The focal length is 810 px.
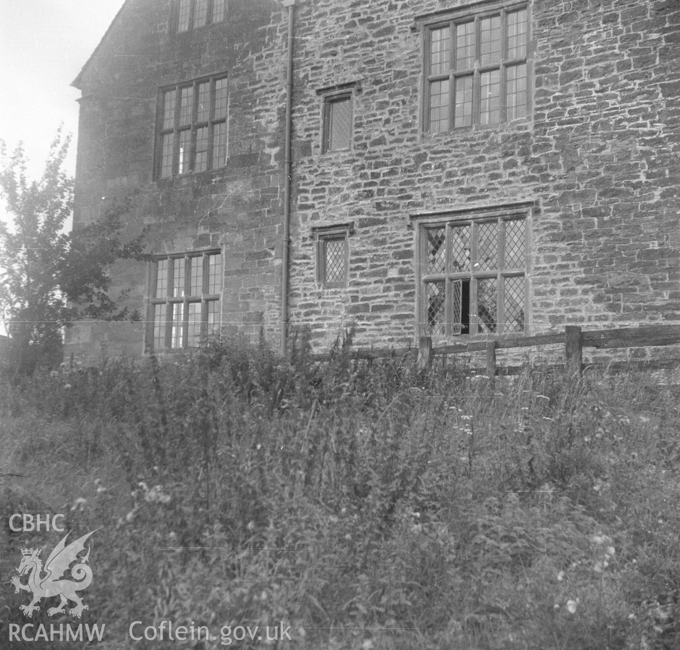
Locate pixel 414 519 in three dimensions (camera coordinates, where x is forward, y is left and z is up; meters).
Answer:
(4.65, -0.43, -1.11)

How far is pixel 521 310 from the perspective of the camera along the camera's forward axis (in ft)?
35.0

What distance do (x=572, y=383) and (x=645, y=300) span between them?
2946 millimetres

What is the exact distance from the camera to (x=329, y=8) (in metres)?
11.8

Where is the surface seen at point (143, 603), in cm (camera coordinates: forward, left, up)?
(385, 94, -132)

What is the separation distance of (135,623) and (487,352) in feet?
18.7

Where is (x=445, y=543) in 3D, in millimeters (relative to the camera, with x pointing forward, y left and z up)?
(4395, -570, -1187)

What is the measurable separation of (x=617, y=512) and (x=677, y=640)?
1.08 metres

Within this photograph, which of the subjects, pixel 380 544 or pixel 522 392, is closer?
pixel 380 544

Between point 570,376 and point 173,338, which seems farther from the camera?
point 570,376

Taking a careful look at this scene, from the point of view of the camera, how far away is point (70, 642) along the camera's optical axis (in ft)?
12.2

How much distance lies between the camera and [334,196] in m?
11.6

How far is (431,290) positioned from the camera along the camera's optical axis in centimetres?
1127

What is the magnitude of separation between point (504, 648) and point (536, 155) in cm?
813

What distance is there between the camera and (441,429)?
234 inches

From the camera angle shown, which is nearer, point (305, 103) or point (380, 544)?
point (380, 544)

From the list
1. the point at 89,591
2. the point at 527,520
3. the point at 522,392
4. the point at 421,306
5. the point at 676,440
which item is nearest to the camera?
the point at 89,591

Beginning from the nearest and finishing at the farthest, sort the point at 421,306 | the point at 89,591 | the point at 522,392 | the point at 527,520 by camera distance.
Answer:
the point at 89,591 < the point at 527,520 < the point at 522,392 < the point at 421,306

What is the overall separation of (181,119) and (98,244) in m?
1.84

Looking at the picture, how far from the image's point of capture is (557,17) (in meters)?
10.8

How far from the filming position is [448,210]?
11273 millimetres

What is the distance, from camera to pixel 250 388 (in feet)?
20.4

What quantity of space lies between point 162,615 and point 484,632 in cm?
154
